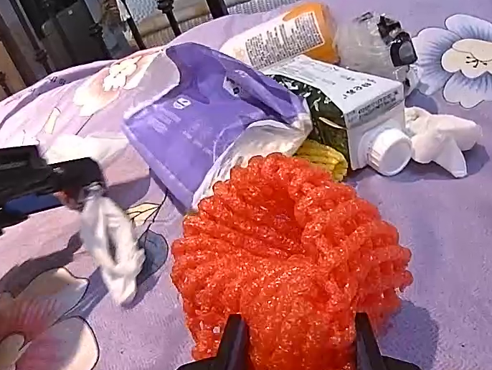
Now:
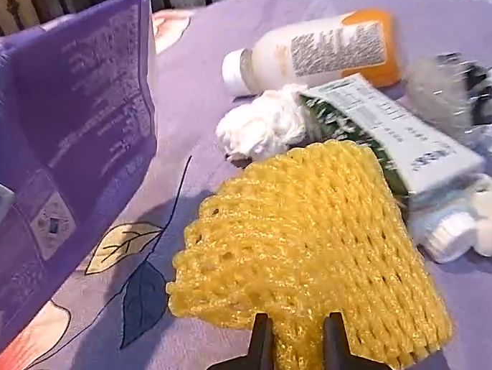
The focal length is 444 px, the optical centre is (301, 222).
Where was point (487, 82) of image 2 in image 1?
[401, 31]
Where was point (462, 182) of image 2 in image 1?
[388, 103]
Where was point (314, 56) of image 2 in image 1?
[265, 51]
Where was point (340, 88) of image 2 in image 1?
[287, 65]
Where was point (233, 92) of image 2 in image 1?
hidden
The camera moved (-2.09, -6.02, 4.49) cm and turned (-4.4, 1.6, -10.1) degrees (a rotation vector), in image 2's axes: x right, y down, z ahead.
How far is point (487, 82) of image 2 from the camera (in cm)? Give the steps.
Same point in image 1: (401, 31)
Lens distortion: too large to triangulate
Depth ≈ 22.7 cm
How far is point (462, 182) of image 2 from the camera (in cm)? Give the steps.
Same point in image 1: (388, 103)
Lens distortion: too large to triangulate
Depth ≈ 20.1 cm
